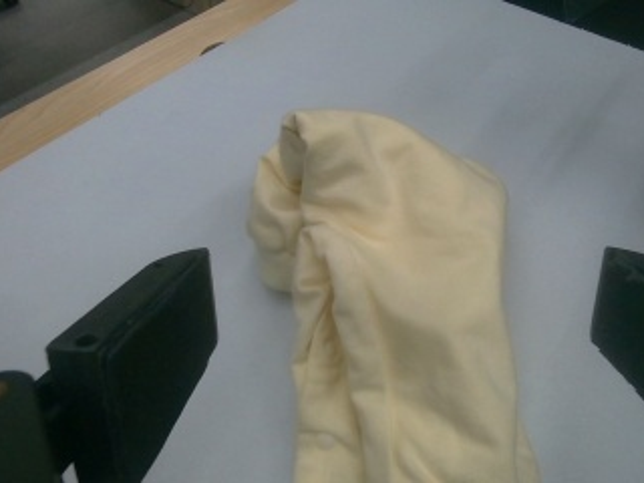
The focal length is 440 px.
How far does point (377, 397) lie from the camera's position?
0.627 feet

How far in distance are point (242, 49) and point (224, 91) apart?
6.9cm

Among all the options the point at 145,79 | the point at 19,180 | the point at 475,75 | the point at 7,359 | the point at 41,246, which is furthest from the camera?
the point at 145,79

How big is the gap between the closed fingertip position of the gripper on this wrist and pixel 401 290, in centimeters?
8.8

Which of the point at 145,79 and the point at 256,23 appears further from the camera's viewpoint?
the point at 256,23

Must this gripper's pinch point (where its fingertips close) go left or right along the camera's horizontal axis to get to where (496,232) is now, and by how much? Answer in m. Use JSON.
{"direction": "right", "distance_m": 0.064}

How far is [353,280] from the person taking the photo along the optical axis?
19.9 cm

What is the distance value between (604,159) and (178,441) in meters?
0.357

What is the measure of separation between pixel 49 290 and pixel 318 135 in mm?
207

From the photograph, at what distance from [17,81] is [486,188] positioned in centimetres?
168.8

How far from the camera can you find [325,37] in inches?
17.61

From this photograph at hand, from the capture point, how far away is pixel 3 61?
1.519m

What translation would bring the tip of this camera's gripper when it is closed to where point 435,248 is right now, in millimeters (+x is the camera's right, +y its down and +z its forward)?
(35, -3, 93)

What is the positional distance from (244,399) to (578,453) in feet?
0.583

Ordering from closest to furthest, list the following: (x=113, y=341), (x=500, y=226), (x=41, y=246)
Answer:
(x=113, y=341) → (x=500, y=226) → (x=41, y=246)

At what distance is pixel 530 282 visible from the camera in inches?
10.66

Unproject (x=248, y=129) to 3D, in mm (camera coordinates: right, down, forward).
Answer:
(-61, -94, 372)

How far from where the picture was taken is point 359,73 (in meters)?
0.410

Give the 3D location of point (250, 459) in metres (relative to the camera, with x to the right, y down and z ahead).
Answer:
(-0.036, 0.111, 0.224)

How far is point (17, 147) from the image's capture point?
40.0cm

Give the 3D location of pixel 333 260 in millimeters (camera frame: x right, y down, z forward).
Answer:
(6, 9, 204)

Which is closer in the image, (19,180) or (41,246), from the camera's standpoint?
(41,246)

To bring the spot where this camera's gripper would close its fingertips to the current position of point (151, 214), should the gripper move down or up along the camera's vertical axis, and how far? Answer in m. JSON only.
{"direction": "up", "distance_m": 0.026}

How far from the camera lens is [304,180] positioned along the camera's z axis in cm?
22.6

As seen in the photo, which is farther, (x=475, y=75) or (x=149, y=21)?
(x=149, y=21)

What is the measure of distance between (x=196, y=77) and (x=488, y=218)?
324 mm

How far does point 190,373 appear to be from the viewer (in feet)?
0.280
